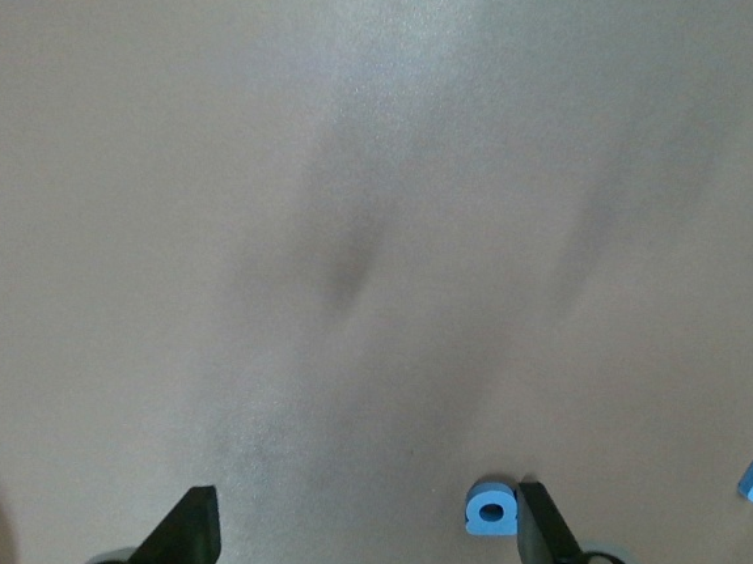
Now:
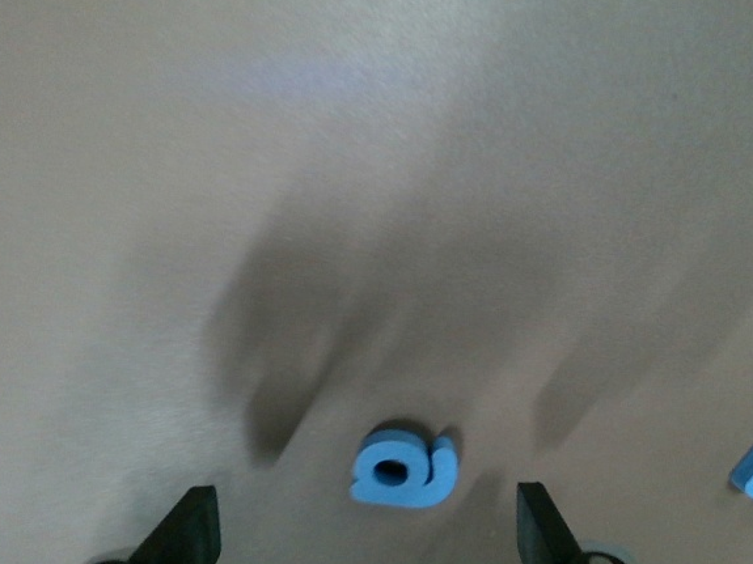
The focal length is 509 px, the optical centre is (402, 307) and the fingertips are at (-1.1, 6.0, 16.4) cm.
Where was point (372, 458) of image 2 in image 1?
[478, 504]
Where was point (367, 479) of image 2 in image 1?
[476, 518]
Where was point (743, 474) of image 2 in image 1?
[745, 485]
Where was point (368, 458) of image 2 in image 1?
[475, 504]
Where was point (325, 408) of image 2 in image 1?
[439, 474]
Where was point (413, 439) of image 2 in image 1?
[504, 487]
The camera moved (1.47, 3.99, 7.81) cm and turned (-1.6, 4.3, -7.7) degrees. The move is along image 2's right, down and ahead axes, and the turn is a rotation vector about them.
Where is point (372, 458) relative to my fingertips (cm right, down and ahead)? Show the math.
Same point in image 1: (478, 504)
Lens distortion: small
Without the rotation = (478, 504) rotated by (1.6, -4.3, 7.7) degrees = (413, 492)
Disparity in x = 413 - 372 = 41 px
Pixels from centre = 413 - 402 = 11 px
Depth = (focal length * move right - pixels from centre * move ahead) / disparity = (509 * 1.47 - 11 * 7.81) / 41 = (748.23 - 85.91) / 41 = 662.32 / 41 = 16.2 cm
Right of the camera = (x - centre x) * depth / focal length = (372 - 402) * 16.2 / 509 = -1.0 cm
Down from the camera = (y - centre y) * depth / focal length = (458 - 307) * 16.2 / 509 = 4.8 cm
Offset = (right, down, depth) - fingertips = (-1.0, 4.8, 16.2) - (-1.1, 6.0, 16.4) = (0.1, -1.2, -0.2) cm
Between the fingers? maybe
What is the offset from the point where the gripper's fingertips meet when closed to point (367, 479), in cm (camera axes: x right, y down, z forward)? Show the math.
Same point in image 1: (476, 518)
Lens distortion: small
Without the rotation = (476, 518) rotated by (1.6, -4.3, 7.7) degrees = (409, 506)
Disparity in x = 409 - 367 = 42 px
Pixels from centre = 409 - 402 = 7 px
Depth = (focal length * move right - pixels from centre * move ahead) / disparity = (509 * 1.47 - 7 * 7.81) / 42 = (748.23 - 54.67) / 42 = 693.56 / 42 = 16.5 cm
Right of the camera = (x - centre x) * depth / focal length = (367 - 402) * 16.5 / 509 = -1.1 cm
Down from the camera = (y - centre y) * depth / focal length = (479 - 307) * 16.5 / 509 = 5.6 cm
Offset = (right, down, depth) - fingertips = (-1.1, 5.6, 16.5) - (-1.1, 6.0, 16.4) = (0.0, -0.4, 0.1) cm
Between the fingers? yes
